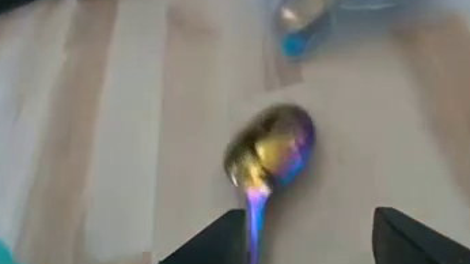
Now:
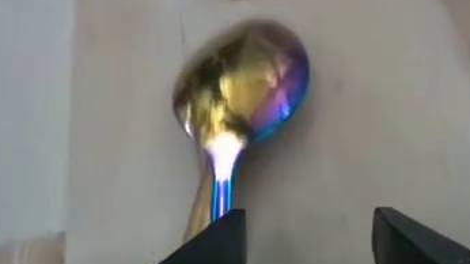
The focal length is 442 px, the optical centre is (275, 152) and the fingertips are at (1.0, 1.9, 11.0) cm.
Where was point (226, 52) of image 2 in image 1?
[264, 124]
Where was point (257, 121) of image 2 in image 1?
[280, 174]
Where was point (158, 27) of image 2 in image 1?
[215, 113]
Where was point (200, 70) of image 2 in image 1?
[245, 139]
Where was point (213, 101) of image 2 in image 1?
[252, 161]
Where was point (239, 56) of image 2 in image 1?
[272, 127]
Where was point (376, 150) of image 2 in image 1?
[364, 197]
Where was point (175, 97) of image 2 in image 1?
[226, 160]
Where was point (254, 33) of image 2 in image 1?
[282, 111]
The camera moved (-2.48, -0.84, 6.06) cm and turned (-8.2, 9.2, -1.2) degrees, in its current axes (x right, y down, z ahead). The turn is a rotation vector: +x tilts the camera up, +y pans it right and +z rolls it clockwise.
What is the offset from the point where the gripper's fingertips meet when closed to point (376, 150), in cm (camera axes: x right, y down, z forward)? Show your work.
Match in image 1: (364, 197)
Lens distortion: small
Without the rotation = (364, 197) rotated by (8.2, -9.2, 1.2) degrees = (291, 134)
Disparity in x = 291 − 376 = -85 px
Pixels from centre = 291 − 275 = 16 px
Depth = (focal length × move right − pixels from centre × move ahead) ÷ disparity = (442 × (-2.48) − 16 × 6.06) ÷ (-85) = (-1096.16 − 96.96) ÷ (-85) = -1193.12 ÷ (-85) = 14.0 cm
Right of the camera = (x − centre x) × depth ÷ focal length = (376 − 275) × 14.0 ÷ 442 = 3.2 cm
Down from the camera = (y − centre y) × depth ÷ focal length = (150 − 152) × 14.0 ÷ 442 = -0.1 cm
Offset = (right, down, depth) − fingertips = (3.2, -0.1, 14.0) − (1.0, 1.9, 11.0) = (2.2, -2.0, 3.0) cm
Is that point where the fingertips would close? no
